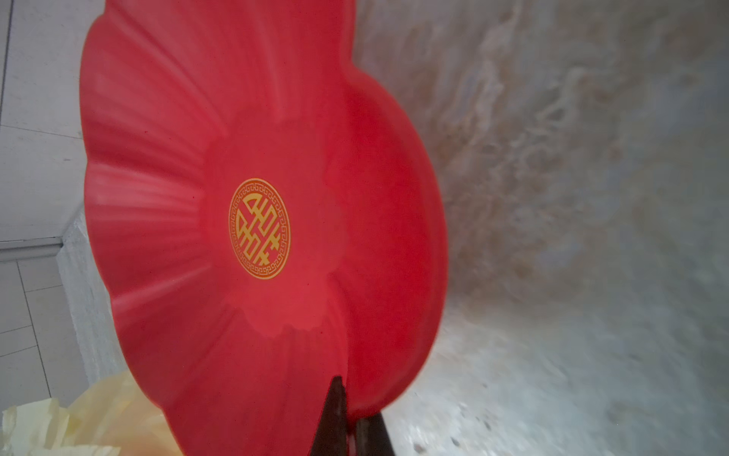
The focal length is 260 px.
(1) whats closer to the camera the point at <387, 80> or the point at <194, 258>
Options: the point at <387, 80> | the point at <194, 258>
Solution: the point at <387, 80>
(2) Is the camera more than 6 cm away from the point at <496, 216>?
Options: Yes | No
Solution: Yes
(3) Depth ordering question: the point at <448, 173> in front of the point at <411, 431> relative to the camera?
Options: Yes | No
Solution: Yes
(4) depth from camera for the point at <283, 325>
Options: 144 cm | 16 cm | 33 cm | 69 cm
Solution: 16 cm
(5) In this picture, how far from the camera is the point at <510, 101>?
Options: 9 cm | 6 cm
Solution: 9 cm
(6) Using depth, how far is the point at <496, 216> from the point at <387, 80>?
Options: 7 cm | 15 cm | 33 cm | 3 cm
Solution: 7 cm
